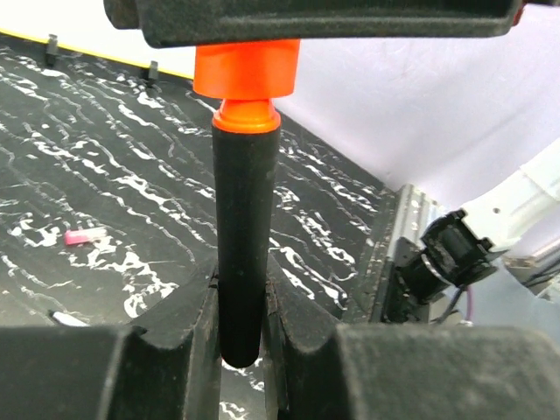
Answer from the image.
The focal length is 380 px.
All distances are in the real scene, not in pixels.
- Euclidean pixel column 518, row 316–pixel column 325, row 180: 409 millimetres
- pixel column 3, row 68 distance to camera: 477 millimetres
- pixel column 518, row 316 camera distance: 687 millimetres
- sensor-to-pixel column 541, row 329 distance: 697 millimetres
